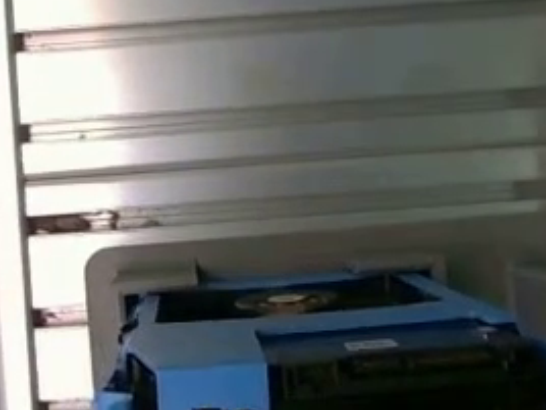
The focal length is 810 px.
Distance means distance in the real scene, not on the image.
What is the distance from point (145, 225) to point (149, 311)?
8.3cm

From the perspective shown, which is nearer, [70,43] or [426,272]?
[426,272]

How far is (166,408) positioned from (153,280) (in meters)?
0.124

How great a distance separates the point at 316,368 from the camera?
0.200 m

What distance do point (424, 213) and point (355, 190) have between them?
0.031m

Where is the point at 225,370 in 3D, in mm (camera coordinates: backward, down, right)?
(-192, 38, -12)

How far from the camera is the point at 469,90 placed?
1.178 feet

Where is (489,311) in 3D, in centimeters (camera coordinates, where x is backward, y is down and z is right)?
(-24.1, 3.0, 6.1)

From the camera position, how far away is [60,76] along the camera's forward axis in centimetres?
34.0

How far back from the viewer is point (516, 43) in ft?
1.181

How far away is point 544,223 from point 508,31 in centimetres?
8.4

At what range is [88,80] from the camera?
13.46 inches

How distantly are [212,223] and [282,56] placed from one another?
7.9 centimetres

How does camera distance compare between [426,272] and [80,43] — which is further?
[80,43]

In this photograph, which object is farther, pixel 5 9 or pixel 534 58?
pixel 534 58

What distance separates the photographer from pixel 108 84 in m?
0.343

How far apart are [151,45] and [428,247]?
0.147 metres

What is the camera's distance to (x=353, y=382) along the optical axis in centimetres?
20.0

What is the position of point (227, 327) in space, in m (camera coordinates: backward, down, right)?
(-0.235, 0.035, -0.014)

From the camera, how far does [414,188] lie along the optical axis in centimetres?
35.9

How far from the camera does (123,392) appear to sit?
0.193 metres
